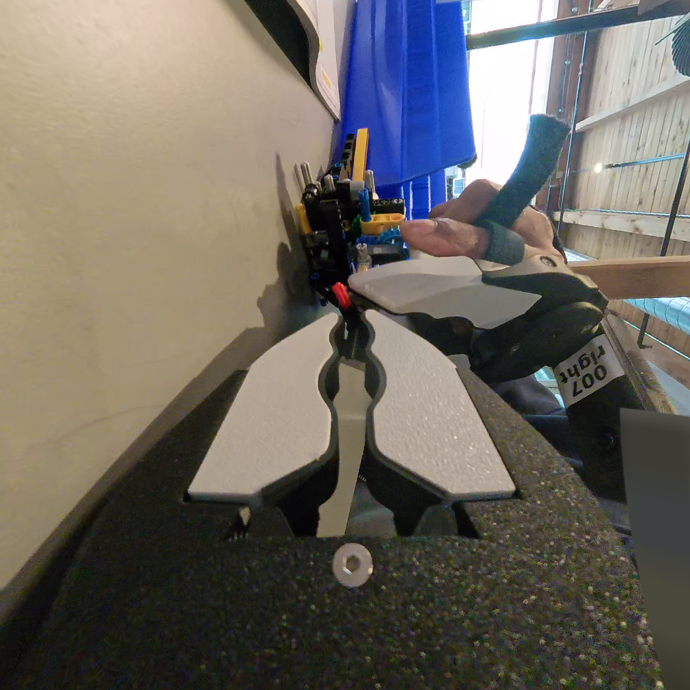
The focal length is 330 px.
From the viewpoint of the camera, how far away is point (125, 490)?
0.066 metres

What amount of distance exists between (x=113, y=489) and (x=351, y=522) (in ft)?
0.882

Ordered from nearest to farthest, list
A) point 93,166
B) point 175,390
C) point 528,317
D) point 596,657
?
1. point 596,657
2. point 93,166
3. point 175,390
4. point 528,317

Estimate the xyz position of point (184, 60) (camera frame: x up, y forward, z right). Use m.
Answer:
(0.080, 0.094, -0.045)

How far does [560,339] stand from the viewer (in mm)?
185

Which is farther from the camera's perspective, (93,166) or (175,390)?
(175,390)

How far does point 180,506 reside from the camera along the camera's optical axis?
6.3 cm

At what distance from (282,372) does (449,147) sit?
0.727 feet

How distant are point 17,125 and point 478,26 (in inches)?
252.03

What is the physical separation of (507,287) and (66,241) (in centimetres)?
15.0

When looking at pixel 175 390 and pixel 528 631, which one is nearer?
pixel 528 631

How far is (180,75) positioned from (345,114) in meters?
0.236

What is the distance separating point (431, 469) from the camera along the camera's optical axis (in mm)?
67

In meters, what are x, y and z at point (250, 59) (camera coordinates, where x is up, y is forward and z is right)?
(0.113, 0.130, -0.037)

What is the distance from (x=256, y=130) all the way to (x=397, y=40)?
270 millimetres

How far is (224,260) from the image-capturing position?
11.3 cm

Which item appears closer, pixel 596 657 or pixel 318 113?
pixel 596 657

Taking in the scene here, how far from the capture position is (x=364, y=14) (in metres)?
0.332

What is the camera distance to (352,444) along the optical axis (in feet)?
1.049

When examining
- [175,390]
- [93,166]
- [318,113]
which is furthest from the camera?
[318,113]

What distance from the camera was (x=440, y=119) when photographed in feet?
0.804

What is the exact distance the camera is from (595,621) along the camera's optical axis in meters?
0.045

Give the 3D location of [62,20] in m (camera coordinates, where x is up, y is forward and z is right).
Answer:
(0.060, 0.063, -0.052)
